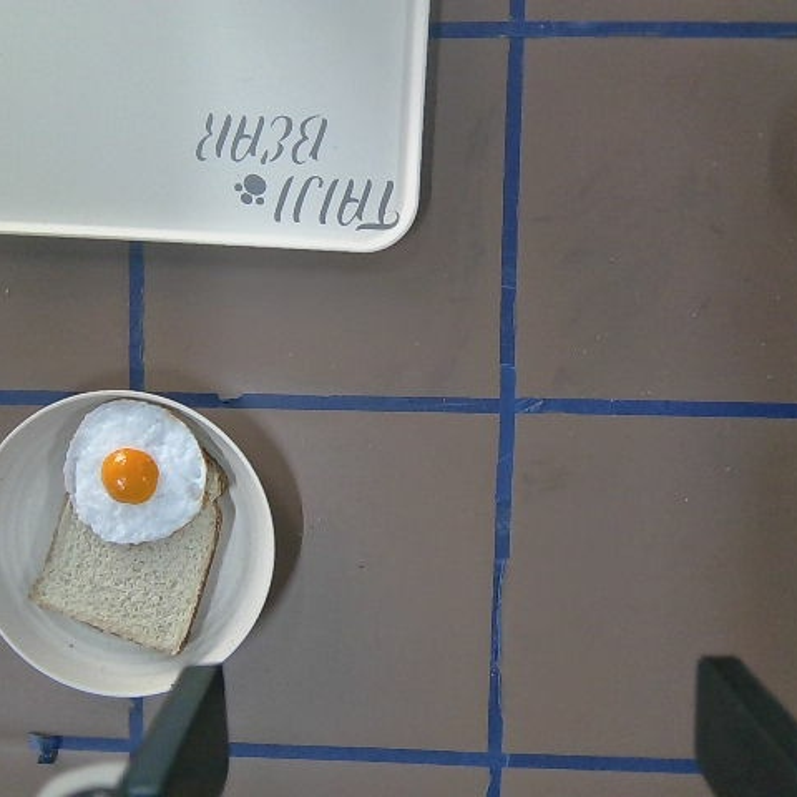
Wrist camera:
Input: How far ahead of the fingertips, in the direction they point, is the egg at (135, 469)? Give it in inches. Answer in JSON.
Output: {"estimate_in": 12.7}
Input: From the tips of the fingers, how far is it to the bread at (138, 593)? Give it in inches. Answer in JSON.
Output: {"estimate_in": 15.6}
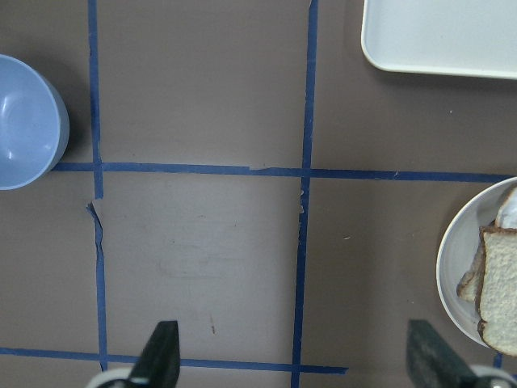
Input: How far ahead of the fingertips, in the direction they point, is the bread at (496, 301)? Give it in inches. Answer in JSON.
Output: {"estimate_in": 9.5}
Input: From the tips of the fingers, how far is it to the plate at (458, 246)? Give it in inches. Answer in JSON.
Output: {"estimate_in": 13.3}
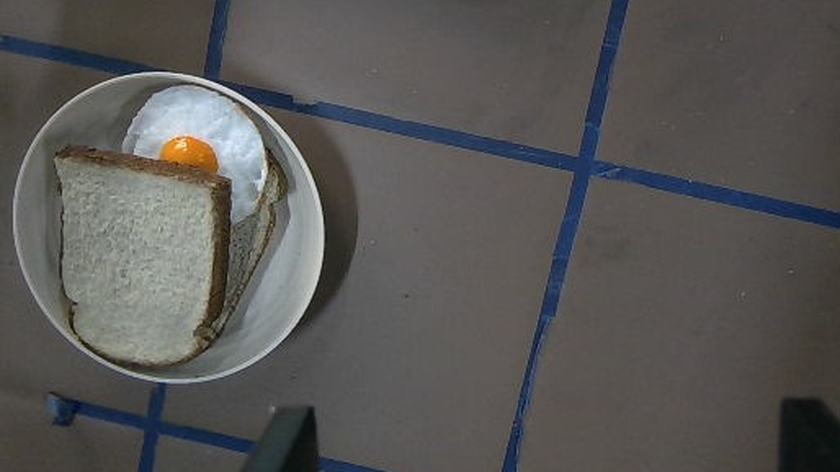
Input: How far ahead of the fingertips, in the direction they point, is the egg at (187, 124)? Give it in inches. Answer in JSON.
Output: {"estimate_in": 12.3}
